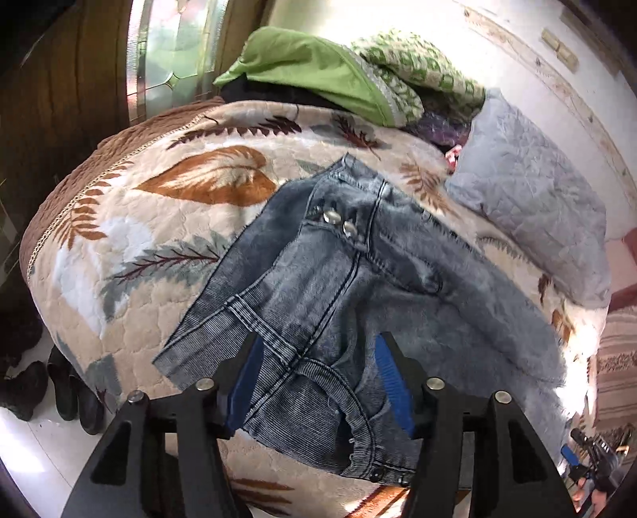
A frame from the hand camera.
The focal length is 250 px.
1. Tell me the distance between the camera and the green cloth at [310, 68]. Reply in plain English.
From the viewpoint of this photo, the green cloth at [310, 68] is 356 millimeters away.
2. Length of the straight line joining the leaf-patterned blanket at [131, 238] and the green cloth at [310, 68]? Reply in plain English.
The segment joining the leaf-patterned blanket at [131, 238] and the green cloth at [310, 68] has a length of 442 millimeters.
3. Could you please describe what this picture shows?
A denim garment lies spread out on a leaf-patterned bed cover, with black grippers with blue pads in front of it and a grey pillow and green fabric behind it.
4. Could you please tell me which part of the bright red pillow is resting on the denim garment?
The pillow beside the denim garment is grey, not bright red, and it isn't resting on the garment.
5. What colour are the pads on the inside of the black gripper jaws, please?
The pads are blue.
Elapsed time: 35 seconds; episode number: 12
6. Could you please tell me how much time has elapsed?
35 seconds
